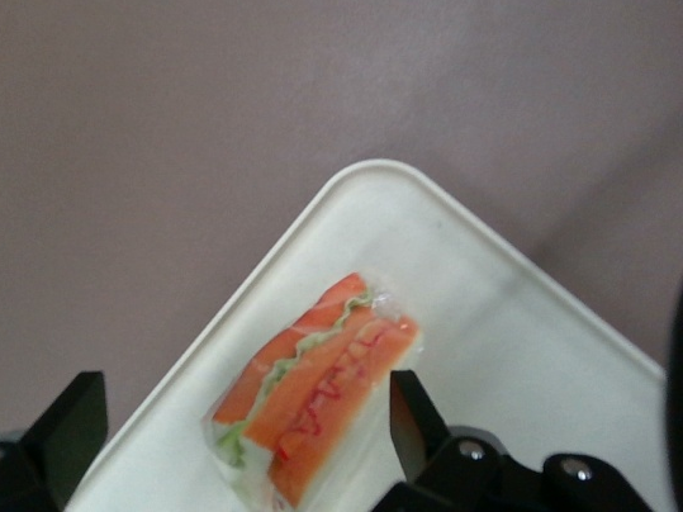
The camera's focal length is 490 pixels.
Query: What distance along the pointing axis separates the jaws from the tray at (518,363), in centimeters? Number only.
Result: 8.1
Query: Right or left: which way to slide the gripper toward the tray at (518,363)?
Result: right
